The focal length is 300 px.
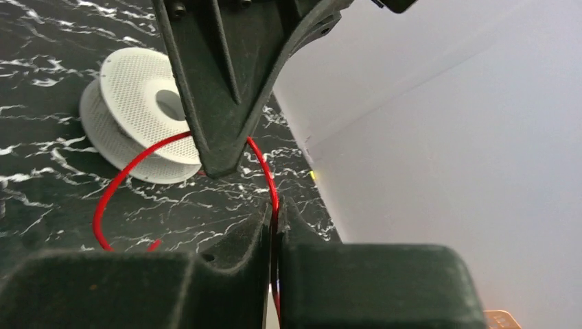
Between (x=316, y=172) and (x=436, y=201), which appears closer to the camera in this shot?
(x=436, y=201)

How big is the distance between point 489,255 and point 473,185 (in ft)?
0.498

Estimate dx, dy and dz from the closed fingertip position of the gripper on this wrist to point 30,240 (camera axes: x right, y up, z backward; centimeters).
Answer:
(-25.3, -5.5, -14.5)

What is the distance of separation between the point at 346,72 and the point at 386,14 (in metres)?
0.166

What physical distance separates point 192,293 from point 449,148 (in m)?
0.736

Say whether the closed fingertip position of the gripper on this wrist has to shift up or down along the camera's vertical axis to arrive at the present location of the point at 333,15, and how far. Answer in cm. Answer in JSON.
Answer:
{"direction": "up", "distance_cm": 10.2}

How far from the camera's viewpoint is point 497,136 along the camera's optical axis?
61.9 centimetres

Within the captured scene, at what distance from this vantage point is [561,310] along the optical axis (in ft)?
1.862

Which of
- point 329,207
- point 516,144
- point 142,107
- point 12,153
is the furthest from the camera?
point 329,207

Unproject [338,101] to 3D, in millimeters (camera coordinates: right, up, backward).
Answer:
(127, 179, -802)

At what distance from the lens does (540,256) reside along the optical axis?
0.583 m

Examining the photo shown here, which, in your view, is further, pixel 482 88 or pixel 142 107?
pixel 482 88

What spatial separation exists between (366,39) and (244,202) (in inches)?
20.55

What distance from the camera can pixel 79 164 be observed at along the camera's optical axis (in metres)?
0.364

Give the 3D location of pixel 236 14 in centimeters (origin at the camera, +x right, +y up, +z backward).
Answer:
(-2.5, 7.0, -13.5)

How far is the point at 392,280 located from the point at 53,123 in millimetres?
456

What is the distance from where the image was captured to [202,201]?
48.4 centimetres

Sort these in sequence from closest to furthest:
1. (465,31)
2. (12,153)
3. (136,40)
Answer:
(12,153)
(136,40)
(465,31)

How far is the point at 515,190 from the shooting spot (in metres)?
0.604

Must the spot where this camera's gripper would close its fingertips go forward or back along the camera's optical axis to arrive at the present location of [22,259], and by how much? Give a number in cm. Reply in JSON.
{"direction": "forward", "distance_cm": 13.5}

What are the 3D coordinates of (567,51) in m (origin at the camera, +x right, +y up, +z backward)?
(0.525, 0.221, -0.560)

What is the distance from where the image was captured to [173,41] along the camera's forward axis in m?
0.121

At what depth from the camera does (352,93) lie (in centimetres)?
78.1

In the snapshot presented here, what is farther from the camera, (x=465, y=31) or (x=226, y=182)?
(x=465, y=31)

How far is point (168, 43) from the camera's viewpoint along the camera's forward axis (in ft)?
0.394

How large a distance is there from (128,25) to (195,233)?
40.5 centimetres

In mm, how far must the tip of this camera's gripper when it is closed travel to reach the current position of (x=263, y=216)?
37
